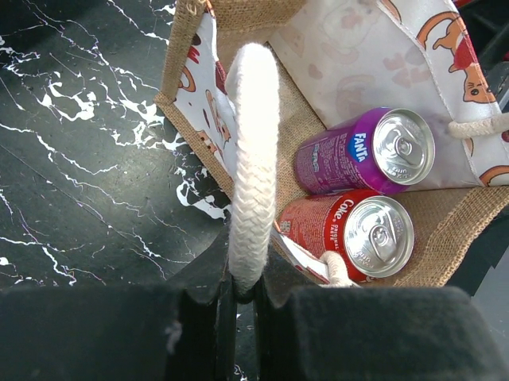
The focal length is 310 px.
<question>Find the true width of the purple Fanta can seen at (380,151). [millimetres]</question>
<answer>54 millimetres</answer>
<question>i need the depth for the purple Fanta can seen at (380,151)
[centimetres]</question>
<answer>20.9 centimetres</answer>
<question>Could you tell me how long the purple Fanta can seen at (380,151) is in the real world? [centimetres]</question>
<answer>11.6 centimetres</answer>
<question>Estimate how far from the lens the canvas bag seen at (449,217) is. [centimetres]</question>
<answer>21.5 centimetres</answer>
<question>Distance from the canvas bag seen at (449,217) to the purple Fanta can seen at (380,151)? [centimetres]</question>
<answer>6.9 centimetres</answer>
